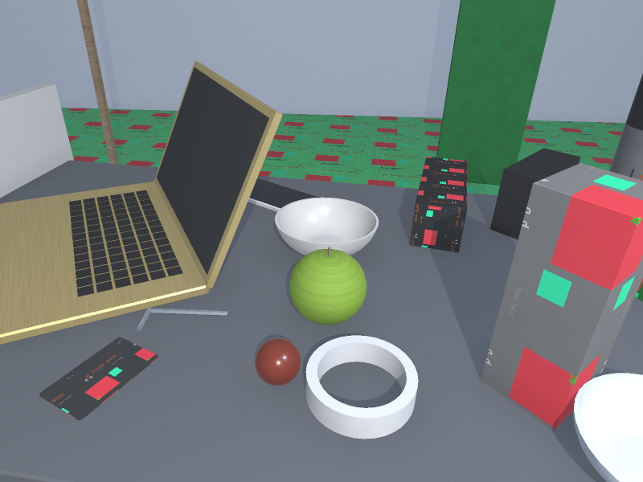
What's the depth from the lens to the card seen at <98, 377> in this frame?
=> 420 millimeters
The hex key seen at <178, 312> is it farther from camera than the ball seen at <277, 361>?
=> yes
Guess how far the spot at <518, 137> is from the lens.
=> 2502 millimeters
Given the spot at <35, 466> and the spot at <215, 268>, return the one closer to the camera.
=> the spot at <35, 466>
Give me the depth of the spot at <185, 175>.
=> 660 millimeters
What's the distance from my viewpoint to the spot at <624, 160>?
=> 637 millimeters
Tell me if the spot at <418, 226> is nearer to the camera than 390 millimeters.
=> no
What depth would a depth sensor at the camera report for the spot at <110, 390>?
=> 407 millimeters
